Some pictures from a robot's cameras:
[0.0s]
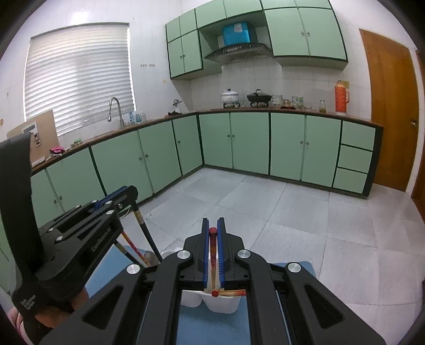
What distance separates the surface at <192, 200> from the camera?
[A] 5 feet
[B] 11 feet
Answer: [A]
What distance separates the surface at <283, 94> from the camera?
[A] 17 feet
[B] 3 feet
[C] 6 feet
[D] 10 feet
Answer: [C]
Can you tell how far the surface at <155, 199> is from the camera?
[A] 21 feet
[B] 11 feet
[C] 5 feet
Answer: [C]
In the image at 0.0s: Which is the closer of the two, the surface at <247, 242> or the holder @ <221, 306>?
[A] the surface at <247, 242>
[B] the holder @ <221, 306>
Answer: [B]
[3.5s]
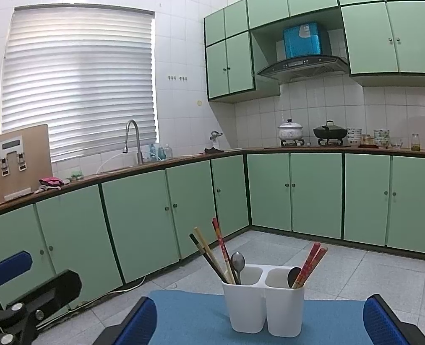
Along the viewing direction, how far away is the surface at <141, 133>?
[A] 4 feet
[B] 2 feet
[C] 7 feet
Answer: [C]
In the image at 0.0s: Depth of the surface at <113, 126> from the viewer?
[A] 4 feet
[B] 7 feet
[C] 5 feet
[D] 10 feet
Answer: [C]
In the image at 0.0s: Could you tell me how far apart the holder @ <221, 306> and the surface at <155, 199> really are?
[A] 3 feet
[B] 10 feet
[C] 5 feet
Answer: [C]
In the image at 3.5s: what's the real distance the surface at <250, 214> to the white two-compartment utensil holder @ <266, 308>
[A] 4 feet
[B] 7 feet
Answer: [B]
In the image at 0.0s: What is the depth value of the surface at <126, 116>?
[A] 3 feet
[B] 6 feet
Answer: [B]
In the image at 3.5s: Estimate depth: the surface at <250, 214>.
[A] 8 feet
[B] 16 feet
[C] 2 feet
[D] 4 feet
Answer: [A]
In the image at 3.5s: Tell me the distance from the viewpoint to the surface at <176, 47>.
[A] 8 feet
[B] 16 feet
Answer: [A]
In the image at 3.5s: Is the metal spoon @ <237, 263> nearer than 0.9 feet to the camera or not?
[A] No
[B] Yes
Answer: [A]
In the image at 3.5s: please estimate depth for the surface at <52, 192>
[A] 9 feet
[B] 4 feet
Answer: [B]
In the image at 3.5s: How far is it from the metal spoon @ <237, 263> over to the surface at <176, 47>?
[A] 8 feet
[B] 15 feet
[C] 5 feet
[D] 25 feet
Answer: [A]
